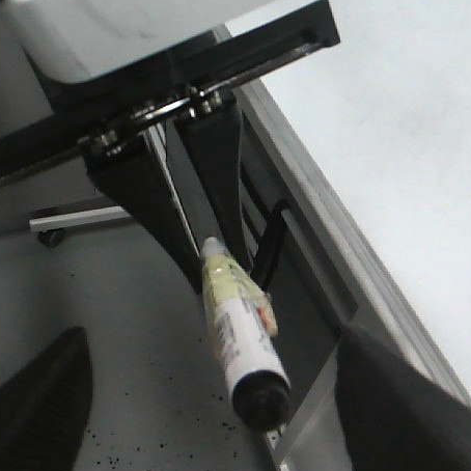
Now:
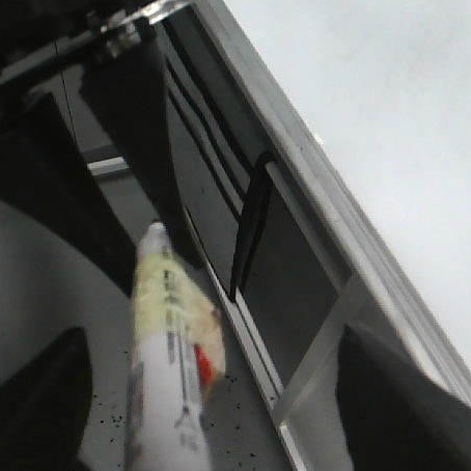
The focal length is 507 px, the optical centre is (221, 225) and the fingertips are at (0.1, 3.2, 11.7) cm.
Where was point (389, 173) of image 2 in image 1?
[394, 217]
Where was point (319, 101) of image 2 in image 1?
[335, 156]
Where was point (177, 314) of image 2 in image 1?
[244, 289]
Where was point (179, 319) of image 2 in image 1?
[245, 293]
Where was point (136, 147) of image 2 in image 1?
[215, 174]
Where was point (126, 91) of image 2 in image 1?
[211, 136]
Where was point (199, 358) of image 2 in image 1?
[261, 317]
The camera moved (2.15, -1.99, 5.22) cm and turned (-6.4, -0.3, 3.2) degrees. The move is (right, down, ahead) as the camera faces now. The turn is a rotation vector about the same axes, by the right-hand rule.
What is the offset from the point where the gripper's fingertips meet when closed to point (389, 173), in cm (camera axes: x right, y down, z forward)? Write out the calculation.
Same point in image 1: (394, 217)
Lens distortion: small
Without the rotation = (394, 217) rotated by (6.4, 0.3, -3.2) degrees = (396, 150)
Parallax in y = 150 - 173 = -23 px
Pixels from centre = 150 - 225 = -75 px
Depth = (focal length * move down - pixels from centre * move ahead) / parallax = (507 * (-1.99) - (-75) * 5.22) / (-23) = (-1008.93 - (-391.5)) / (-23) = -617.43 / (-23) = 26.8 cm
Right of the camera = (x - centre x) * depth / focal length = (389 - 221) * 26.8 / 507 = 8.9 cm
Down from the camera = (y - centre y) * depth / focal length = (173 - 225) * 26.8 / 507 = -2.7 cm
From the fingertips = (right, down, depth) - fingertips = (8.9, -2.7, 26.8) - (0.1, 3.2, 11.7) = (8.8, -5.9, 15.1) cm
If I closed now, would that point be between the fingertips? no
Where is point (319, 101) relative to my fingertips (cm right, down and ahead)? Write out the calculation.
Same point in image 1: (335, 156)
Lens distortion: small
Without the rotation = (335, 156) rotated by (6.4, 0.3, -3.2) degrees = (335, 91)
Parallax in x = 335 - 319 = 16 px
Pixels from centre = 335 - 221 = 114 px
Depth = (focal length * move right - pixels from centre * move ahead) / parallax = (507 * 2.15 - 114 * 5.22) / 16 = (1090.05 - 595.08) / 16 = 494.97 / 16 = 30.9 cm
Right of the camera = (x - centre x) * depth / focal length = (319 - 221) * 30.9 / 507 = 6.0 cm
Down from the camera = (y - centre y) * depth / focal length = (101 - 225) * 30.9 / 507 = -7.6 cm
From the fingertips = (right, down, depth) - fingertips = (6.0, -7.6, 30.9) - (0.1, 3.2, 11.7) = (5.9, -10.8, 19.2) cm
If I closed now, would that point be between the fingertips? no
